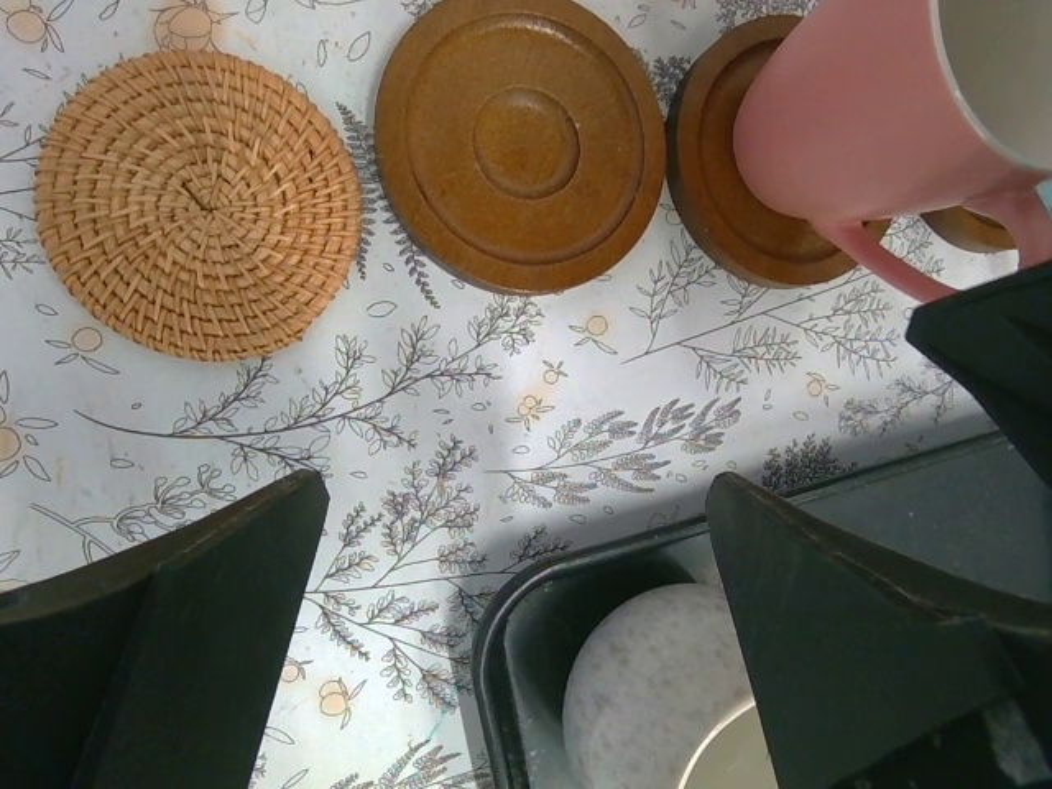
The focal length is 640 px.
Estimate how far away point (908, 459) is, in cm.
27.3
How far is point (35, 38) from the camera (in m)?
0.196
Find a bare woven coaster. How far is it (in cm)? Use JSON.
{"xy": [199, 201], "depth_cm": 20.5}
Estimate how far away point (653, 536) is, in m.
0.238
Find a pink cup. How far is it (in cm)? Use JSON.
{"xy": [893, 107], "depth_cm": 17.1}
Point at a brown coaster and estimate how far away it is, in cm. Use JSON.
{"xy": [520, 140], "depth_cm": 23.4}
